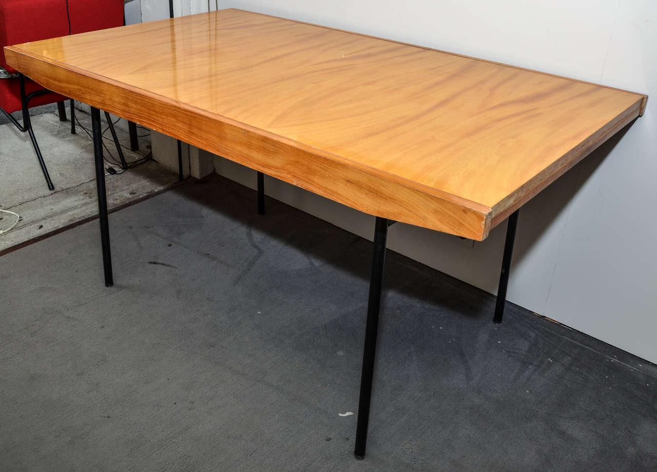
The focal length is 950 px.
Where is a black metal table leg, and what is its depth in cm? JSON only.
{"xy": [371, 335], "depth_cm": 251.5}
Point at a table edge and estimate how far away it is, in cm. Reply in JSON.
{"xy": [356, 169], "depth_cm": 222.2}
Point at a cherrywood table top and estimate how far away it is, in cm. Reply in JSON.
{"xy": [341, 110], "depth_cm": 254.6}
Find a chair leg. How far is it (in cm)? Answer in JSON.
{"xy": [31, 132], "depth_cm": 402.5}
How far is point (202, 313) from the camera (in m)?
3.245
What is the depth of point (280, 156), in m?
2.354
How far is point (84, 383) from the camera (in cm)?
288.7
